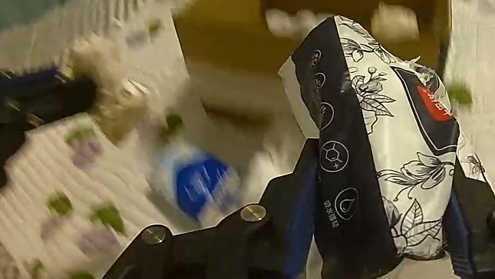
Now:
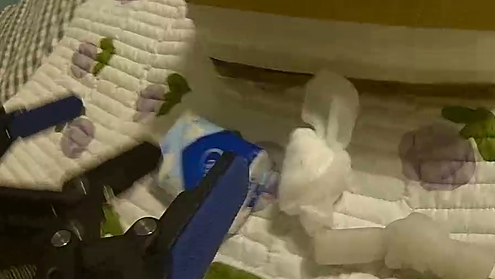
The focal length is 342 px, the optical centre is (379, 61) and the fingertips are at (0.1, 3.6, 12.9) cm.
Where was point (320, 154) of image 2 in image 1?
[270, 171]
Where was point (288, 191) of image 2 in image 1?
[248, 199]
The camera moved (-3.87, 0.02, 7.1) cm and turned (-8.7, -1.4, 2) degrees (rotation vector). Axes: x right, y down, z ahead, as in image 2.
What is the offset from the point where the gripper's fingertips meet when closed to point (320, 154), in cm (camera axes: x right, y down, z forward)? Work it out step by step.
Same point in image 1: (270, 171)
Lens distortion: too large to triangulate
Depth by eye: about 16.0 cm
Right of the camera: about -2.9 cm
Down from the camera: about 4.5 cm
Offset = (right, down, depth) - fingertips = (-2.9, 4.5, 16.0) - (0.1, 3.6, 12.9) = (-3.0, 0.9, 3.1) cm
Would the fingertips close on that exact spot? no
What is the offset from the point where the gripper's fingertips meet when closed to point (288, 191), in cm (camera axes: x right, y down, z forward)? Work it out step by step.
Same point in image 1: (248, 199)
Lens distortion: too large to triangulate
Depth by eye: about 15.7 cm
Right of the camera: about -4.5 cm
Down from the camera: about 6.5 cm
Offset = (right, down, depth) - fingertips = (-4.5, 6.5, 15.7) - (0.1, 3.6, 12.9) = (-4.6, 2.9, 2.8) cm
Would the fingertips close on that exact spot? no
